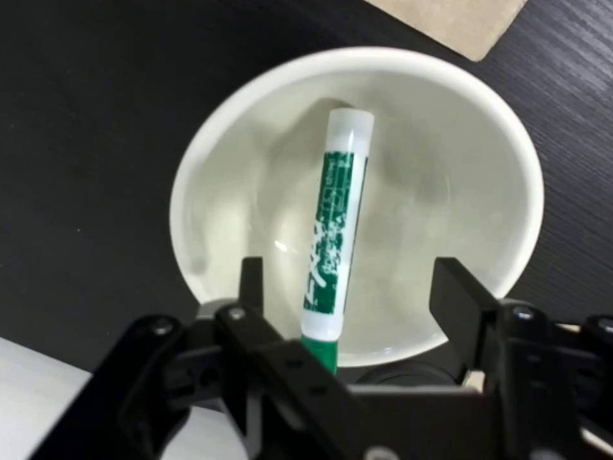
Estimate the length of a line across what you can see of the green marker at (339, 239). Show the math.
Real size ≈ 1.7 cm
Opposite edges: (313, 236), (354, 242)
Size in pixels = √((354 − 313)² + (242 − 236)²) = 41 px
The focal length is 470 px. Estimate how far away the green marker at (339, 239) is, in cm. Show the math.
Depth = focal length × real size / size in pixels = 470 × 1.7 / 41 = 19.5 cm
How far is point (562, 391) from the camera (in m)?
0.088
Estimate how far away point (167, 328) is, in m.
0.114
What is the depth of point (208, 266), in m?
0.189
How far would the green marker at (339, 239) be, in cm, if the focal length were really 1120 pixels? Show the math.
Depth = focal length × real size / size in pixels = 1120 × 1.7 / 41 = 46.4 cm
